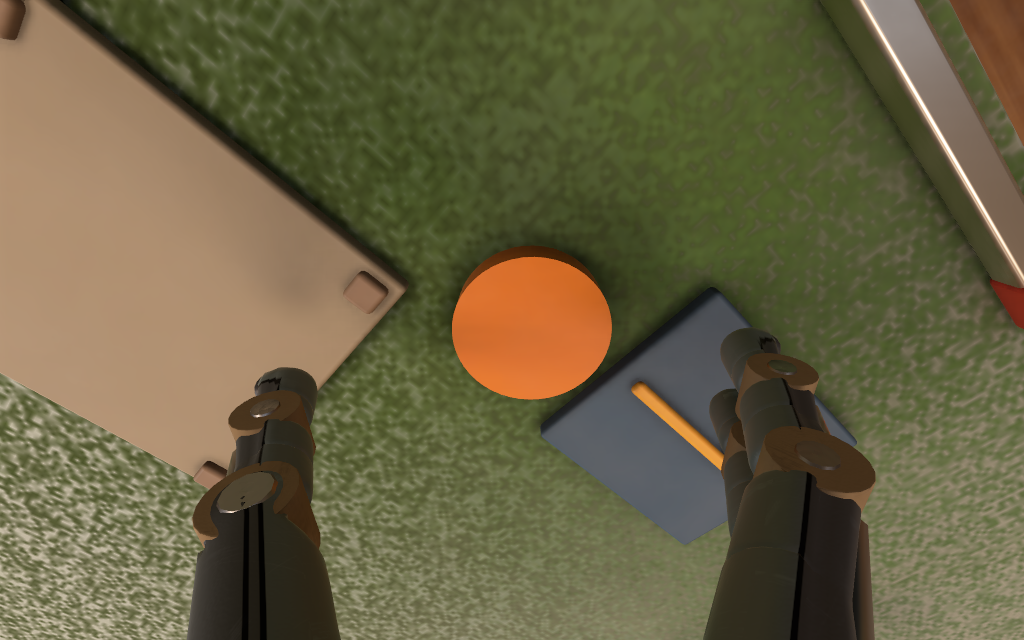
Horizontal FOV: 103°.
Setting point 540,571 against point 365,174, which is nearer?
point 365,174

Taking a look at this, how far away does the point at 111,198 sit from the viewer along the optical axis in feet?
0.432

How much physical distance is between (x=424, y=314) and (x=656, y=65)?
11.1 centimetres

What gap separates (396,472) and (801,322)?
0.599 feet

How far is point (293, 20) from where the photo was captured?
0.117 meters

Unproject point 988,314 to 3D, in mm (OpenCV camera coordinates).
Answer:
(179, -2, 153)

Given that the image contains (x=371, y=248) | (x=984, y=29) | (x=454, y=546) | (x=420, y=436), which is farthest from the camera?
(x=984, y=29)

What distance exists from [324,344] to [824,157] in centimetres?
18.3

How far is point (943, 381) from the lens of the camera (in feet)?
0.546

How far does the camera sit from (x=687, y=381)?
15.9 centimetres

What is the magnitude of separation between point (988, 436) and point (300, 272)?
0.291 meters

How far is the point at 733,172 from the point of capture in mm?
133

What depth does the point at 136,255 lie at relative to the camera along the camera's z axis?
140 mm

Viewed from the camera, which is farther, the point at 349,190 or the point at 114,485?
the point at 114,485

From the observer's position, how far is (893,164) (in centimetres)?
13.2

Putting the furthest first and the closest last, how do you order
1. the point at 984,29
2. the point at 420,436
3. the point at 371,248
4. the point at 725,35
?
the point at 984,29, the point at 420,436, the point at 371,248, the point at 725,35

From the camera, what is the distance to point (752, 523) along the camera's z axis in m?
0.057

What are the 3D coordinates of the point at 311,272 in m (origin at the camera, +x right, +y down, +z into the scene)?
(-0.069, -0.016, 0.142)

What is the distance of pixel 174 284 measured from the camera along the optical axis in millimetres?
144

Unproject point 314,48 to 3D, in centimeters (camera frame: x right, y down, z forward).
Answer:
(-5.8, -8.0, 12.0)

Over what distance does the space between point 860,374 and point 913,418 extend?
0.037m

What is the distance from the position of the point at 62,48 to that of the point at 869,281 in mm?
265

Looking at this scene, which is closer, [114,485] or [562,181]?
[562,181]
